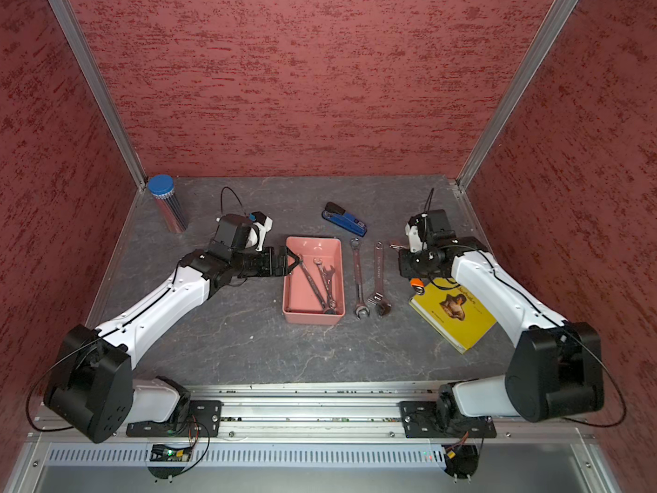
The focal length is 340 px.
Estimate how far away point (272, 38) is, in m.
0.88
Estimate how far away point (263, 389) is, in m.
0.82
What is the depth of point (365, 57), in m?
0.91
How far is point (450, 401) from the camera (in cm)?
67.0
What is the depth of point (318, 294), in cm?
93.8
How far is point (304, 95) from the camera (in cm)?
100.0
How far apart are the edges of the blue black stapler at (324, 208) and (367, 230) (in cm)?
15.1
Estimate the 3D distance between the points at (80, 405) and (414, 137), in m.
1.10
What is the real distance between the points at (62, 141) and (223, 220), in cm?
51.3
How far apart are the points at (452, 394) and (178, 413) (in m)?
0.54
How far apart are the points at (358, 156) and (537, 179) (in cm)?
52.3
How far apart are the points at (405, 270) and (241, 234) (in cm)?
40.1
